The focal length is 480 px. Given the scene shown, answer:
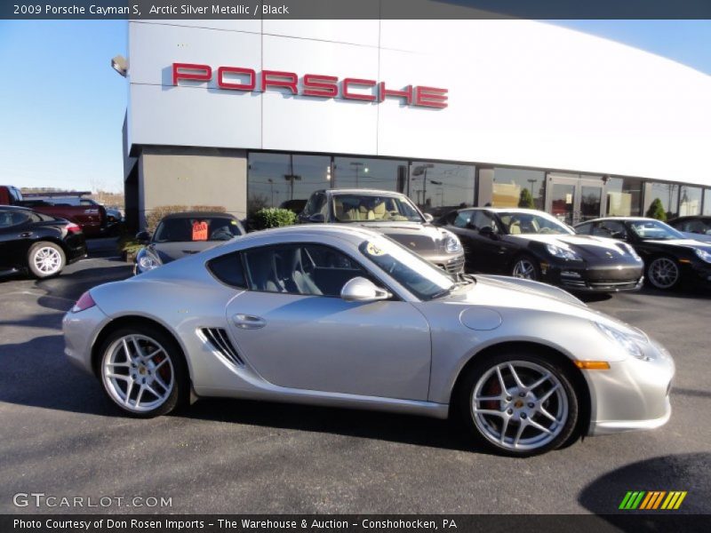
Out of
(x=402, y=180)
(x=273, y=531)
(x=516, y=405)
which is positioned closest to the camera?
(x=273, y=531)

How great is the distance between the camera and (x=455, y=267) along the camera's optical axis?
6566mm

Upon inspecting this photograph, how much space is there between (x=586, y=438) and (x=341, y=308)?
181 centimetres

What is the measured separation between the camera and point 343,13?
43.7ft

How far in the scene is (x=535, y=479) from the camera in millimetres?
2637

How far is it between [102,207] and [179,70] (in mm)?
9100

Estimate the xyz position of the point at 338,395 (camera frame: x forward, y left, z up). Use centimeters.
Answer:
(301, 11, -81)

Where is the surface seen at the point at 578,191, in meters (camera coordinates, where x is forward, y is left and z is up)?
(17.56, -8.13, 2.74)

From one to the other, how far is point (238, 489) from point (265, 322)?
38.4 inches

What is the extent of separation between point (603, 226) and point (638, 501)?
28.3 feet

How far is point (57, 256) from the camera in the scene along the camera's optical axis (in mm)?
9141

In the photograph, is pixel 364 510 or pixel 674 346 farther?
pixel 674 346

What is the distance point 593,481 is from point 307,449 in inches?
64.0

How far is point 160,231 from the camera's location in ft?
24.0

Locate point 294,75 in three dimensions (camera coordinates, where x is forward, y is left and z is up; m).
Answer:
(12.98, 1.64, 5.17)

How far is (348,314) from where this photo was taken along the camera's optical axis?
2973mm

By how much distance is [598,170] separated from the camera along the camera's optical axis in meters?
17.0

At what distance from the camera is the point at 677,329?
6.02 meters

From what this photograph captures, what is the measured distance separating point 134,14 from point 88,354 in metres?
11.8

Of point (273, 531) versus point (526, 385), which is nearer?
point (273, 531)

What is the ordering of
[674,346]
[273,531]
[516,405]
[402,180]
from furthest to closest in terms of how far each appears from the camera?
[402,180] → [674,346] → [516,405] → [273,531]

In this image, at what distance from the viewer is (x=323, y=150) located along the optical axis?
13.5 metres

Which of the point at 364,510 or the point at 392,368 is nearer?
the point at 364,510
